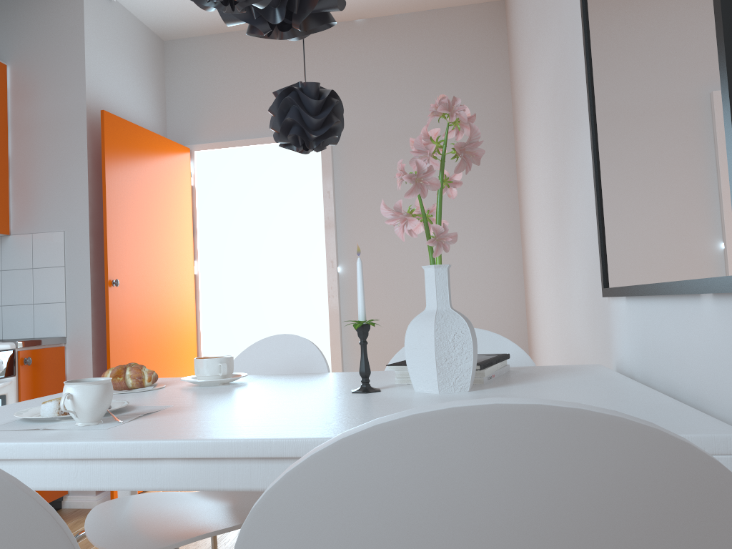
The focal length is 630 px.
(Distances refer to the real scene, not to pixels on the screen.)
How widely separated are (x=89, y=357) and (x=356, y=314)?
5.06ft

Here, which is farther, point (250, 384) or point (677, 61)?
point (250, 384)

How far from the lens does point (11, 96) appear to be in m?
3.41

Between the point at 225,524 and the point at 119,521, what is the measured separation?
10.7 inches

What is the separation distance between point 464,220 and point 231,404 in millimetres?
2874

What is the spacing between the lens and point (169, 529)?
1443 millimetres

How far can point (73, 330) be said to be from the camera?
129 inches

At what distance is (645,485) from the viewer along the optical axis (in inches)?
17.4

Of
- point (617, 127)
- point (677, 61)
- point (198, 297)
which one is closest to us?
point (677, 61)

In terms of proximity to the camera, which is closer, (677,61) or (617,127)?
(677,61)

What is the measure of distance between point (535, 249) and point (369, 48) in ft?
5.88

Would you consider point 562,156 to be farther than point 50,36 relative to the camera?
No

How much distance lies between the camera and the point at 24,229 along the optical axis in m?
3.35

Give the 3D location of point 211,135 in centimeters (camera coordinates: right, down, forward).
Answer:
(-89, -87, 417)

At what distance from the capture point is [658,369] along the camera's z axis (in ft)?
3.80

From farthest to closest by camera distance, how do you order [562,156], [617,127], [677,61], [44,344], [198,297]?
[198,297]
[44,344]
[562,156]
[617,127]
[677,61]

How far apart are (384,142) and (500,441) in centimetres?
363

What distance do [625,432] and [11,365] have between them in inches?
118

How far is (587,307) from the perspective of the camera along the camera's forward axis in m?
1.81

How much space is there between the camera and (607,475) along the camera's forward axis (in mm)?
439

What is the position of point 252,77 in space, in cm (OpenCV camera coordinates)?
(-62, -124, 413)

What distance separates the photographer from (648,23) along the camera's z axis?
106cm

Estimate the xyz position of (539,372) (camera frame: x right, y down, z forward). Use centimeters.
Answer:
(44, 24, 143)
